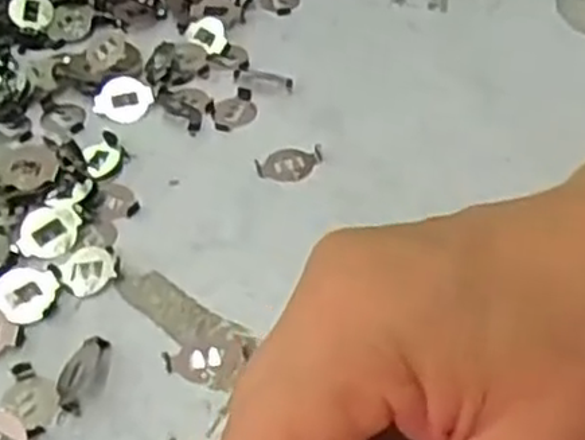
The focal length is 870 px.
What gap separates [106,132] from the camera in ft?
1.02

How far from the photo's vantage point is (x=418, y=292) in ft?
0.51

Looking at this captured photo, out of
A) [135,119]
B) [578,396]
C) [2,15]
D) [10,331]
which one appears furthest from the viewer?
[2,15]

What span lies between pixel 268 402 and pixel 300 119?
176 mm

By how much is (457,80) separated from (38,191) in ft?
0.52

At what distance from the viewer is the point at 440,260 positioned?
162mm

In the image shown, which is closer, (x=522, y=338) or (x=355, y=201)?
(x=522, y=338)

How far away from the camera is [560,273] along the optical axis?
15.7 cm

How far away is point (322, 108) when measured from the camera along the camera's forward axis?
0.32 metres

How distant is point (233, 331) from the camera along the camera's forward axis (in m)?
0.25

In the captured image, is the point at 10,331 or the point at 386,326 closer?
the point at 386,326

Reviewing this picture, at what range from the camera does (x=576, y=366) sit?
0.498 ft

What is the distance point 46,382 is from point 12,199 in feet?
0.23

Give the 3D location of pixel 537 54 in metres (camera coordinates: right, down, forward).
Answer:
(0.096, -0.065, 0.341)

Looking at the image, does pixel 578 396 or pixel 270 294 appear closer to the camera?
pixel 578 396

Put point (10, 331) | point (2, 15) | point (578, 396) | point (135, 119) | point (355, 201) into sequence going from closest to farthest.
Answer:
point (578, 396) → point (10, 331) → point (355, 201) → point (135, 119) → point (2, 15)

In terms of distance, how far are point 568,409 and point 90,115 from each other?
222 millimetres

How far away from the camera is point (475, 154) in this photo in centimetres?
30.3

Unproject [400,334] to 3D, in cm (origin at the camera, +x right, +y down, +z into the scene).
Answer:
(1.9, 2.0, 15.3)

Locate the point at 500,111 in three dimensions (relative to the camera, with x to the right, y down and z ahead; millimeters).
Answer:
(77, -40, 323)

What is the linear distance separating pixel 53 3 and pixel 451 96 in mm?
165

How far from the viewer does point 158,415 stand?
0.24 metres

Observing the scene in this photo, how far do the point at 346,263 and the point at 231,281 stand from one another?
0.10 meters
